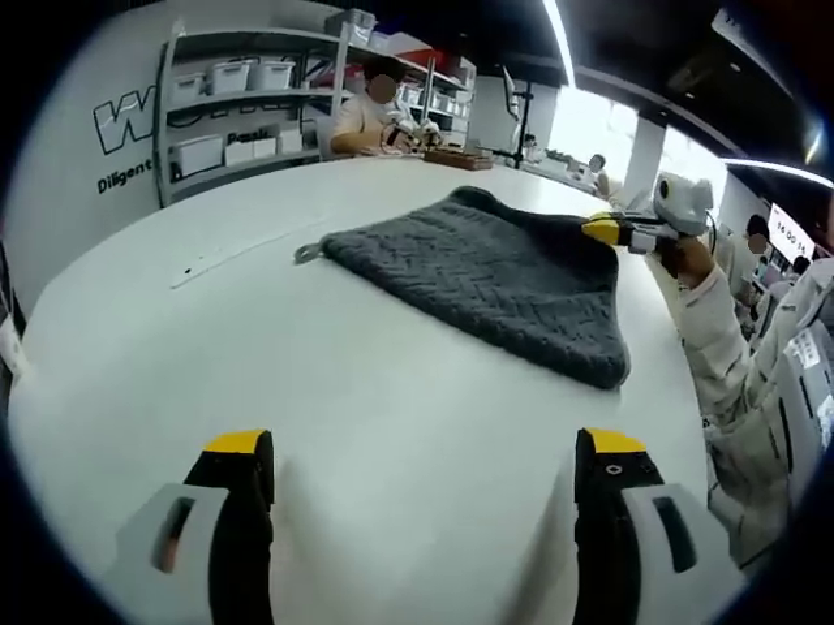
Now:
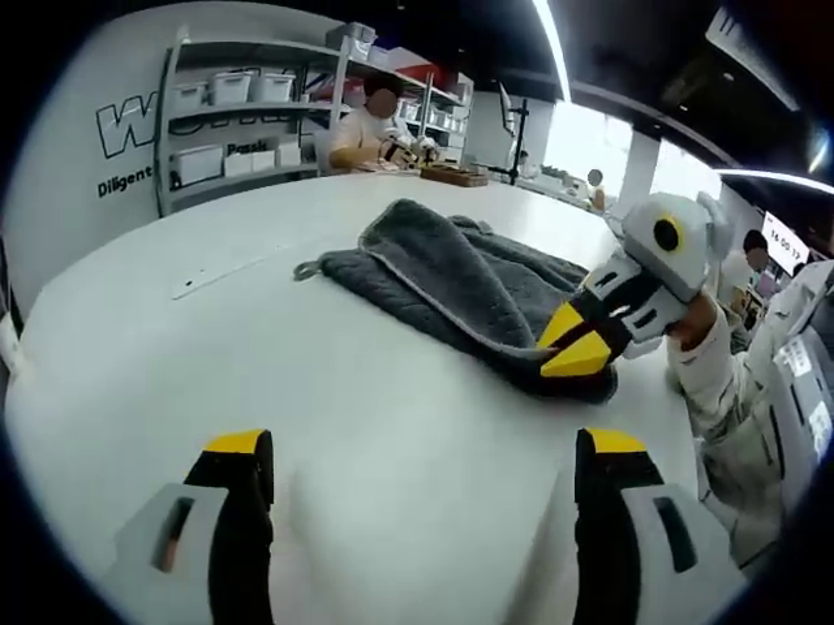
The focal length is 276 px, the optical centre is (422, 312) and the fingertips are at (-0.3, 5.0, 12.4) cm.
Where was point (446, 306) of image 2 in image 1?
[452, 287]
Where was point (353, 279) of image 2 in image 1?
[356, 260]
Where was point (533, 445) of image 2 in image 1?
[538, 430]
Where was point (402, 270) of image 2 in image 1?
[405, 250]
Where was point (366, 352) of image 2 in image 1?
[369, 334]
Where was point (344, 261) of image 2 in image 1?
[347, 241]
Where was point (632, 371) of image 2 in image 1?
[643, 356]
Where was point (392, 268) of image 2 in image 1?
[396, 249]
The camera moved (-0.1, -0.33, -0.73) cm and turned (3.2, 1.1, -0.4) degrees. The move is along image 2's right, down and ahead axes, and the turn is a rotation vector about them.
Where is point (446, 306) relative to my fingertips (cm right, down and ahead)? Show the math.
Same point in image 1: (452, 287)
Lens distortion: small
Corrected for the turn = (452, 287) rotated by (-3.2, -1.1, 0.4) degrees = (447, 303)
Parallax in y = 303 - 306 = -3 px, too small to triangulate
Depth by eye ≈ 25.5 cm
Right of the camera = (x - centre x) · depth / focal length = (446 - 422) · 25.5 / 276 = 2.2 cm
Down from the camera = (y - centre y) · depth / focal length = (306 - 312) · 25.5 / 276 = -0.6 cm
Offset = (right, down, depth) - fingertips = (2.2, -0.6, 25.5) - (-0.3, 5.0, 12.4) = (2.5, -5.6, 13.1) cm
Is that point where the fingertips would close? no
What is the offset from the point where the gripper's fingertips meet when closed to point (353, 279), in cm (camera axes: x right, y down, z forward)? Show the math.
Same point in image 1: (356, 260)
Lens distortion: small
Corrected for the turn = (356, 260) rotated by (-3.2, -1.1, 0.4) degrees = (351, 275)
Parallax in y = 275 - 279 = -4 px, too small to triangulate
Depth by eye ≈ 28.4 cm
Right of the camera ≈ -7.3 cm
Down from the camera ≈ -3.5 cm
Offset = (right, down, depth) - fingertips = (-7.3, -3.5, 28.4) - (-0.3, 5.0, 12.4) = (-7.0, -8.5, 16.0) cm
Is that point where the fingertips would close? no
